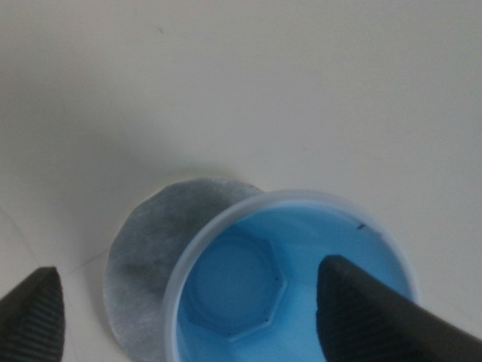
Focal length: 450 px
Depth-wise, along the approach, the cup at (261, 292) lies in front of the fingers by 65 mm.
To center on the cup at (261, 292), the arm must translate right.
